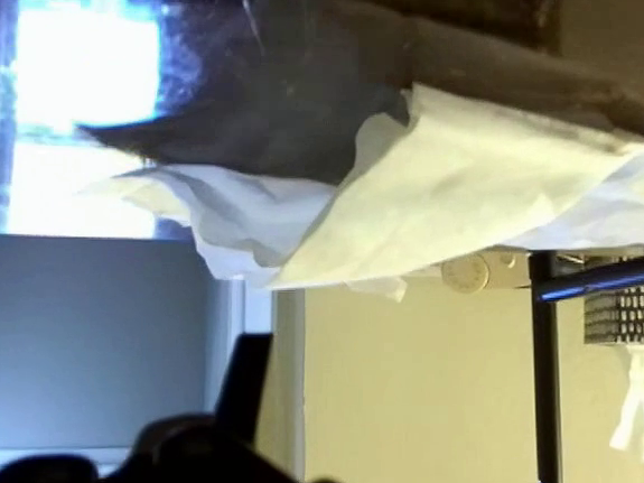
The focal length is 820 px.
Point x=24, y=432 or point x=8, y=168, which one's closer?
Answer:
Point x=8, y=168.
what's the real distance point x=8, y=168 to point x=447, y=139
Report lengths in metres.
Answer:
~0.179 meters.
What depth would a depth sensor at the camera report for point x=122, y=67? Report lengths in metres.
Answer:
~0.207 meters.
